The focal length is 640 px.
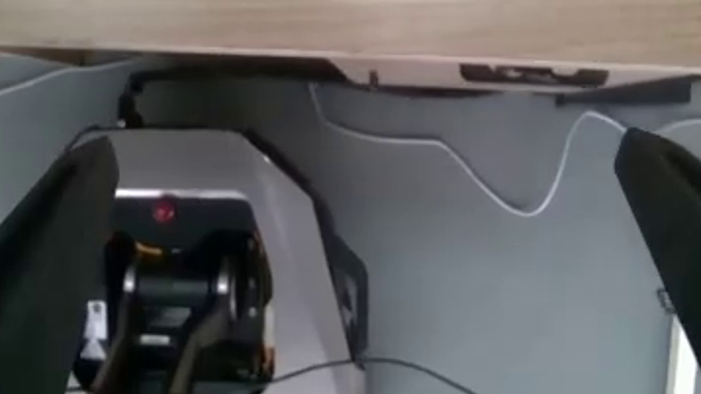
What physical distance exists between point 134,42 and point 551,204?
871 mm

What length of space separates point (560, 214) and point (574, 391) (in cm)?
31.0

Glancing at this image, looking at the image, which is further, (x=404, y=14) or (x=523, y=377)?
(x=523, y=377)

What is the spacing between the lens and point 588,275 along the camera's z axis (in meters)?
1.12

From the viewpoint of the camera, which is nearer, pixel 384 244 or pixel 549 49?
pixel 549 49

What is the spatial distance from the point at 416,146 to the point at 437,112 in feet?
0.22

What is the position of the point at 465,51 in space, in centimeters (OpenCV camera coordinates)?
(6.9, -8.9, 39.4)

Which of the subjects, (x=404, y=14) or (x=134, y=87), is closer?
(x=404, y=14)

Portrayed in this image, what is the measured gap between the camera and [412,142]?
1.12 m

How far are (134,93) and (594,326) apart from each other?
2.938ft

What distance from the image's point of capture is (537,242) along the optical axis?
1.12m

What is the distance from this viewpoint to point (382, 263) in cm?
113.5

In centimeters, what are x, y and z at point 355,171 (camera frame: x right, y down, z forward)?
(0.6, -4.5, 112.3)

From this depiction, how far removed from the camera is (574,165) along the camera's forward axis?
3.640 feet

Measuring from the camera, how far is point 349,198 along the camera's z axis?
112.7cm

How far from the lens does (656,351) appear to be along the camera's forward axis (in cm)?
112.9

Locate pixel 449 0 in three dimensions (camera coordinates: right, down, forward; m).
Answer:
(0.059, -0.119, 0.391)

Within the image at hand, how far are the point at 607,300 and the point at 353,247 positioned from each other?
445 mm

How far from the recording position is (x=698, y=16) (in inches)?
15.40

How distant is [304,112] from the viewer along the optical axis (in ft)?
3.65

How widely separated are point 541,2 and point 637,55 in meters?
0.07
